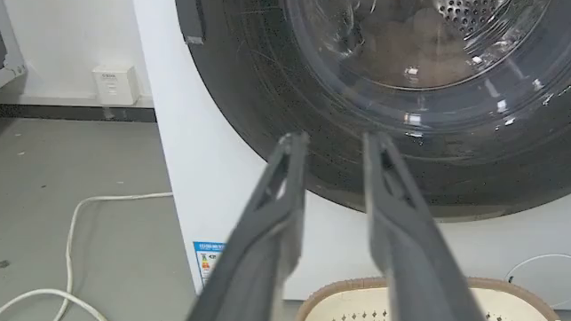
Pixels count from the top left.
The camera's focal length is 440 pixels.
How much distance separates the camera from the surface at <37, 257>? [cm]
It's roughly 83.4 cm from the lens.
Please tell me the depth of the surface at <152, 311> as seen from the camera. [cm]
Roughly 71.2 cm from the viewpoint.
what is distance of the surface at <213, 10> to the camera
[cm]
It's roughly 39.8 cm from the lens.
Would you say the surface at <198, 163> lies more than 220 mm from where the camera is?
Yes
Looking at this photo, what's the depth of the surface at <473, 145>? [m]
Close to 0.437 m.
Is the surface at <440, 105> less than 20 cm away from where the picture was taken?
No
